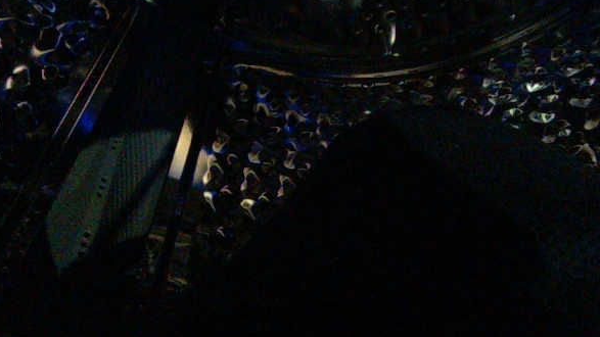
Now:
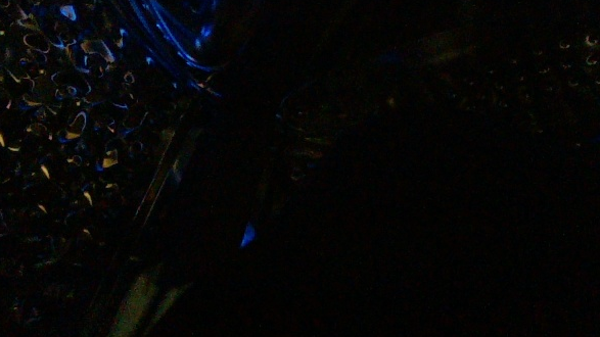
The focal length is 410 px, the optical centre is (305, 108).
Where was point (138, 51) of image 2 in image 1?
out of view
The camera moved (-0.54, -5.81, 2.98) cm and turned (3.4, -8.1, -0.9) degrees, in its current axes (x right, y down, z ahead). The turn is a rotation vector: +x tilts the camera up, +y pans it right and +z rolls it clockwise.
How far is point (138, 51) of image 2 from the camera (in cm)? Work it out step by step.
Match in image 1: out of view, so can't triangulate
Estimated depth ≈ 30.2 cm
